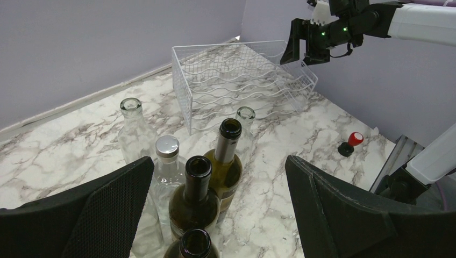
### Suppose someone stood far beyond both objects, looking straight back toward the camera. Which would be nearer to them, the silver cap at (166, 145) or the dark bottle at (193, 246)?
The silver cap.

### If the rule is 'grab the silver cap at (166, 145) unless it is closer to the camera than the dark bottle at (193, 246)', should the silver cap at (166, 145) be grabbed?
Yes.

